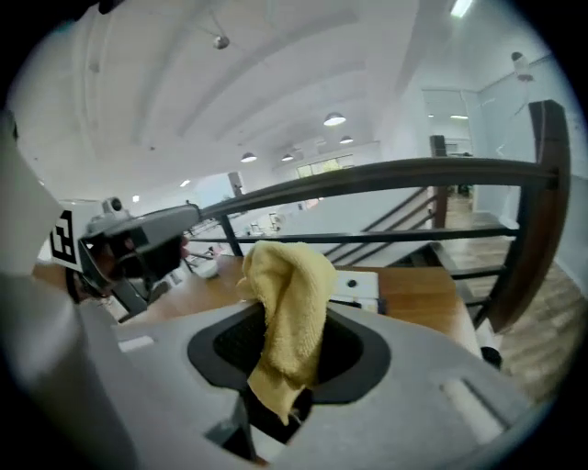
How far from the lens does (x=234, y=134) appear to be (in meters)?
4.16

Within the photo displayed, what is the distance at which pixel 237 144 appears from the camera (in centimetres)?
495.7

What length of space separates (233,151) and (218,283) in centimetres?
615.6

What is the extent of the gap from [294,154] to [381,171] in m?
6.60

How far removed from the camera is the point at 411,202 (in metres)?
1.41

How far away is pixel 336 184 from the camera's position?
396mm

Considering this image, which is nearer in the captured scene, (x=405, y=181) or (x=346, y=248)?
(x=405, y=181)

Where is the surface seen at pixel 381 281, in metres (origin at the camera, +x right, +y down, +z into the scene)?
(0.240, 0.130, 0.332)

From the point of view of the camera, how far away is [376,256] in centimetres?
175.5

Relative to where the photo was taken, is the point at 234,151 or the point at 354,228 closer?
the point at 354,228

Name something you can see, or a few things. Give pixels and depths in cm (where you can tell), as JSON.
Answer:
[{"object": "cloth", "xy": [292, 303]}, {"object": "dark railing", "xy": [395, 174], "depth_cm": 31.2}]

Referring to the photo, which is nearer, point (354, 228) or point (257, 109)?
point (354, 228)

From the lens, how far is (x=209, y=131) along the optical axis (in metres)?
3.53

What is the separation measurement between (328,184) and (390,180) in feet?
0.58

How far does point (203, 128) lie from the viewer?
3.28 metres

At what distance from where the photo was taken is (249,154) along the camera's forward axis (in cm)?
420.6

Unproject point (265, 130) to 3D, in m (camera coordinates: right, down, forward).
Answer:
(-1.048, -3.811, 4.437)

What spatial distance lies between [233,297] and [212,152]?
5.97 m
